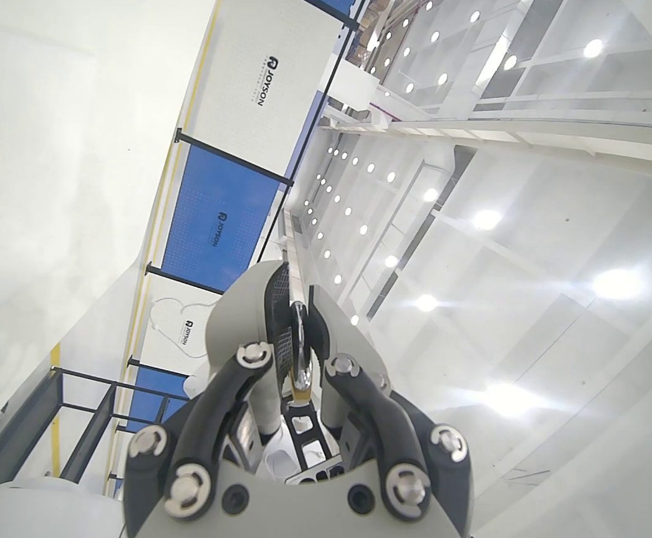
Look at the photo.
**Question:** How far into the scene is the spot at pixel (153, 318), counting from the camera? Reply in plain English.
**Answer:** From where the picture was taken, the spot at pixel (153, 318) is about 3.79 m away.

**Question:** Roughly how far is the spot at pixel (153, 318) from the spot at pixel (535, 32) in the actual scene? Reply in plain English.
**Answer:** A straight line from the spot at pixel (153, 318) to the spot at pixel (535, 32) would be 11.61 m long.

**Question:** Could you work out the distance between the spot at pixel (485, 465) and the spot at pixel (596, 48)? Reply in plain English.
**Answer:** Between the spot at pixel (485, 465) and the spot at pixel (596, 48), the distance is 9.25 m.

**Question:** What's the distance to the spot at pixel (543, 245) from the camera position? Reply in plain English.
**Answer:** In camera coordinates, the spot at pixel (543, 245) has a depth of 6.49 m.

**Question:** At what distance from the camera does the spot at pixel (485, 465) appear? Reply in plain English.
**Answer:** The spot at pixel (485, 465) appears at a camera distance of 5.77 m.

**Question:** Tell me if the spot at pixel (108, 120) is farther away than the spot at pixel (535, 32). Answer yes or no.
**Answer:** No

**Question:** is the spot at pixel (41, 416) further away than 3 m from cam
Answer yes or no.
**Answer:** No

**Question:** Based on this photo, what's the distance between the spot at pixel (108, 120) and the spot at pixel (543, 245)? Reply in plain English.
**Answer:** The distance from the spot at pixel (108, 120) to the spot at pixel (543, 245) is 7.86 m.

